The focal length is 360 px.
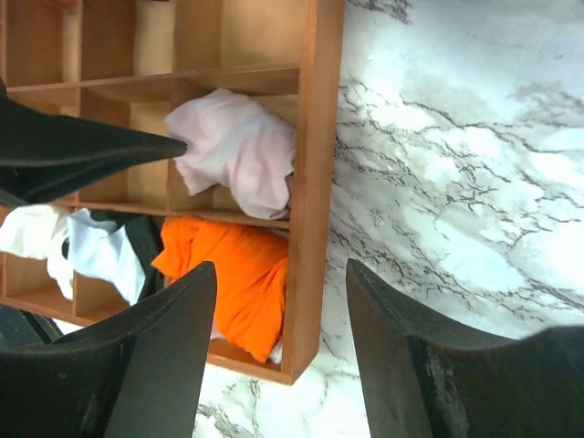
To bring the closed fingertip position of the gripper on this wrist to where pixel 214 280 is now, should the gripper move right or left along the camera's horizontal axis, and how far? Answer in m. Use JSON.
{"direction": "left", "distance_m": 0.025}

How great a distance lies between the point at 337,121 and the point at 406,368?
184mm

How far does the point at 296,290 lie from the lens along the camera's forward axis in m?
0.19

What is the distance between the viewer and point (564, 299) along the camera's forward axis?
186 mm

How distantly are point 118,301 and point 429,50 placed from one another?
28.5 centimetres

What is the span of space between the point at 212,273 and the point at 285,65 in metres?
0.12

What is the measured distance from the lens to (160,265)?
213 millimetres

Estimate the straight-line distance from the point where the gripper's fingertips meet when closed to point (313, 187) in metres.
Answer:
0.07

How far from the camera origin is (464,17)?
7.74 inches

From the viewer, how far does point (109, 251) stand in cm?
24.1

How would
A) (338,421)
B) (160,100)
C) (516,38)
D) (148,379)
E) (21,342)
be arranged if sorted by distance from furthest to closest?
1. (21,342)
2. (160,100)
3. (338,421)
4. (516,38)
5. (148,379)

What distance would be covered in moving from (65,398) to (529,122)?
223 millimetres

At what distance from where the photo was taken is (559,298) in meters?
0.19

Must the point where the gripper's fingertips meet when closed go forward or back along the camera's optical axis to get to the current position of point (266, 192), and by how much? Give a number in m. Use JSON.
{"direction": "forward", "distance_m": 0.045}

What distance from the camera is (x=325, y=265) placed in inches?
9.22

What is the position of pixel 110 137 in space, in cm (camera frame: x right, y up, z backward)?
(-7.7, 3.5, -14.9)

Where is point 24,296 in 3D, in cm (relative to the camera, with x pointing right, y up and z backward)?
(-22.5, -6.3, -29.5)

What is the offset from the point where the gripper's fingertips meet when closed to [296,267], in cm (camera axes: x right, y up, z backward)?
(0.7, -0.5, -4.3)

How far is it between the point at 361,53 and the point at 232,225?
132mm

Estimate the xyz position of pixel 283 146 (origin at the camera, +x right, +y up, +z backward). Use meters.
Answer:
(-0.006, 0.041, -0.196)

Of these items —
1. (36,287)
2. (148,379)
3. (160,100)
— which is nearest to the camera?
(148,379)

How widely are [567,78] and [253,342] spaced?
21.7 cm

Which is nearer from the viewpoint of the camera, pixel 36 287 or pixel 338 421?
pixel 338 421

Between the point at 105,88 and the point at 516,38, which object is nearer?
the point at 516,38

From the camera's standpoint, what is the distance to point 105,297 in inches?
10.89

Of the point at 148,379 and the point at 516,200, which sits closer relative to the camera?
the point at 148,379

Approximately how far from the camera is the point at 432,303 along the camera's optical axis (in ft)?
0.69
